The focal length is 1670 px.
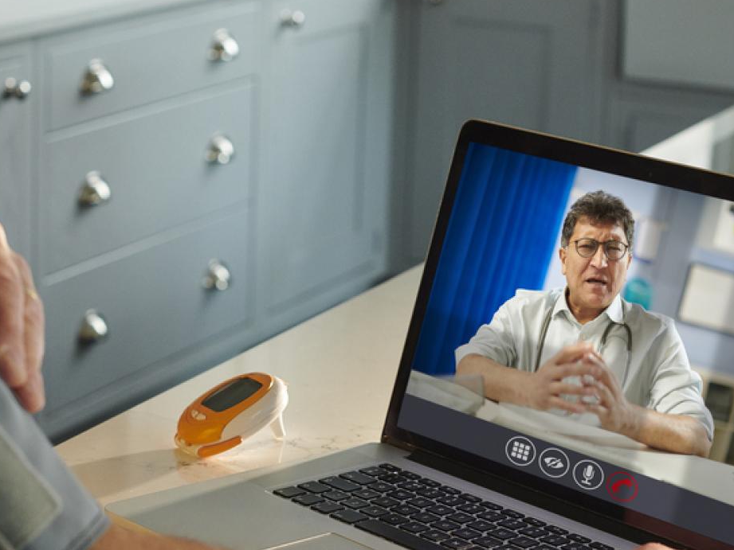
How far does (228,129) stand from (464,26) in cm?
81

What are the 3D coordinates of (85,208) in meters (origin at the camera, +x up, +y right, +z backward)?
(0.13, -0.53, -3.15)

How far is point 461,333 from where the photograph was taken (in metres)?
1.25

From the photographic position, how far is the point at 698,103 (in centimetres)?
389

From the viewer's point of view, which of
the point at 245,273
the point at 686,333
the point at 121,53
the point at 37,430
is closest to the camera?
the point at 37,430

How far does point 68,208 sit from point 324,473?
193 centimetres

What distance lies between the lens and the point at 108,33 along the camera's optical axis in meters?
3.10

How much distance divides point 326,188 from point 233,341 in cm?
50

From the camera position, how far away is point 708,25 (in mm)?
3782

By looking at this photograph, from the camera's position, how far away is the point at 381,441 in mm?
1313

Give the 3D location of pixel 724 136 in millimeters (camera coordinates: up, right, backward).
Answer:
(187, 484, -2278)

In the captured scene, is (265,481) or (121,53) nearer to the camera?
(265,481)

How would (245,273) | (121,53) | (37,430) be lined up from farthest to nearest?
(245,273), (121,53), (37,430)

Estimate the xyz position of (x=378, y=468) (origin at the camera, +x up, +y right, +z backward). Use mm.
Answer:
(-148, 9, -1269)

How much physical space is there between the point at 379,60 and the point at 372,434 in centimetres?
283

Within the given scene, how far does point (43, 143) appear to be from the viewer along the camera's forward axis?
2985 millimetres

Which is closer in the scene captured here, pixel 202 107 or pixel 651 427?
pixel 651 427

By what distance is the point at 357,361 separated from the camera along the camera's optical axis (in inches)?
60.7

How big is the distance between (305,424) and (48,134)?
1739 millimetres

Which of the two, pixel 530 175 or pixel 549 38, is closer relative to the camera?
pixel 530 175

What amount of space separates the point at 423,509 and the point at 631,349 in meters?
0.19

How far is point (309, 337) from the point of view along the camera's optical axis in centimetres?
161

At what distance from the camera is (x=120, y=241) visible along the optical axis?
328 cm
